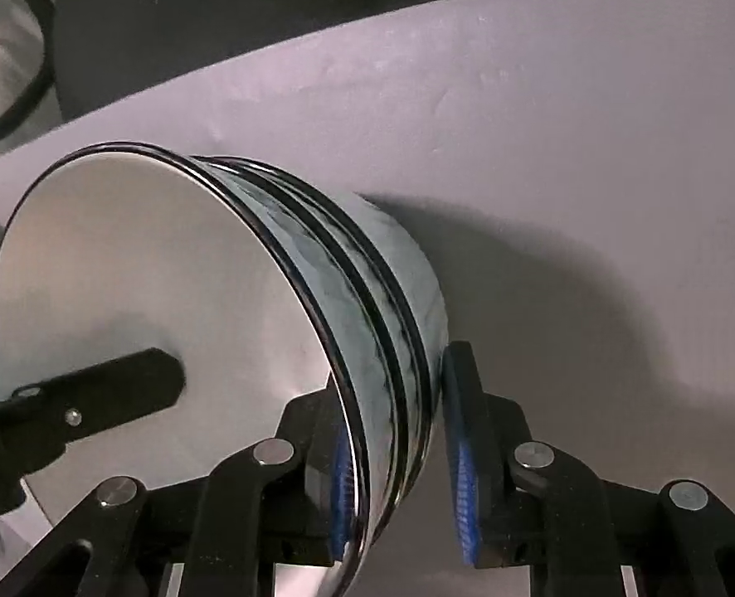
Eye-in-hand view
Depth estimate for the spot at column 542, row 81, please. In metres, please. Tell me briefly.
Maybe 0.128 m.

Does the spot at column 533, row 23 lie farther from the camera than the spot at column 388, row 117?
No.

From where the camera stands, is the spot at column 223, row 464 or the spot at column 97, row 395 closer? Tell me briefly.
The spot at column 223, row 464 is the nearer one.

How much is the distance from the spot at column 223, row 464 to the spot at column 97, row 395 in metres? Tell me briefly.
My estimate is 0.064 m.

what's the real distance the spot at column 388, row 117 to the spot at column 722, row 80
In metres, please. Tell me briefly.
The distance is about 0.103 m.

What's the length of the vector from the spot at column 542, row 81 to the spot at column 533, row 23 in metres? Tell me briefly.
Best guess: 0.018 m.

distance from camera to the spot at column 379, row 381 in metres? Tell me briefly.
The depth is 0.089 m.

Need depth of the spot at column 722, row 80 from the camera. In metres, please. Tell me briefly.
0.105 m.

